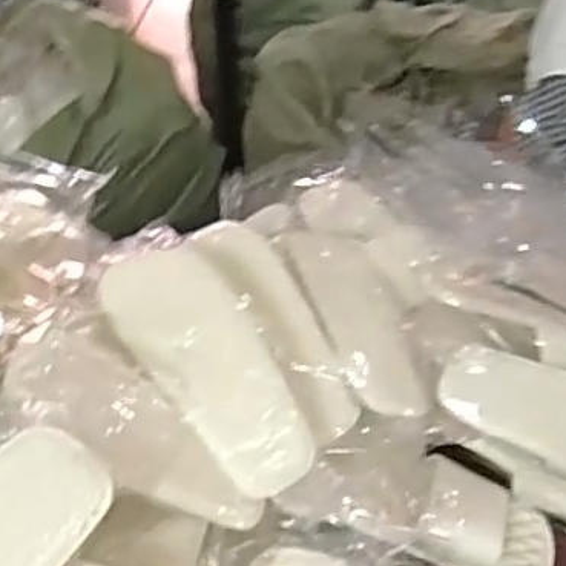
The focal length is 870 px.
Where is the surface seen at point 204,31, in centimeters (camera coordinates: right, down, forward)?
(-20.5, -63.4, 227.9)

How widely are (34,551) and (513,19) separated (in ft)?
5.407

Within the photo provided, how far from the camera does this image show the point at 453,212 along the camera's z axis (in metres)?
0.989

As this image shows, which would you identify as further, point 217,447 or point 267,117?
point 267,117

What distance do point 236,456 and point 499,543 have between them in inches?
9.64

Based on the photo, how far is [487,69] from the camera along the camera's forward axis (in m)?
1.800

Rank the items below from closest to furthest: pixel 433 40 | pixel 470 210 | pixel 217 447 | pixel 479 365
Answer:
pixel 217 447 < pixel 479 365 < pixel 470 210 < pixel 433 40

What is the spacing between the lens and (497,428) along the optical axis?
0.782 m

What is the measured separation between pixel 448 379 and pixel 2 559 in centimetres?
42.5

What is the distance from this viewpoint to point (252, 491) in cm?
67.6

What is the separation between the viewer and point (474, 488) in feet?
2.590

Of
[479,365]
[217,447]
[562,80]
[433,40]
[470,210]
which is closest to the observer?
[217,447]

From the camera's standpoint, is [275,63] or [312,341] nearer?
[312,341]

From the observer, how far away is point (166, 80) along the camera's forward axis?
6.022 feet

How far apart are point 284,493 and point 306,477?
23 mm

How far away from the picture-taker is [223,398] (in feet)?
2.307

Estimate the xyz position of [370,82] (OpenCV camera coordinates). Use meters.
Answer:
(0.174, -0.406, 1.857)

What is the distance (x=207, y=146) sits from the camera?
2.036m

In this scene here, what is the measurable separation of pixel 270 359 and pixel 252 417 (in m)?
0.052

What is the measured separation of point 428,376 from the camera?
31.06 inches

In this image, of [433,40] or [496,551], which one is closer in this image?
[496,551]

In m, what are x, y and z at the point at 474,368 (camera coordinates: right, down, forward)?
(0.168, 0.078, 0.785)

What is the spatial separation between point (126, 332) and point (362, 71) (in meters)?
1.276
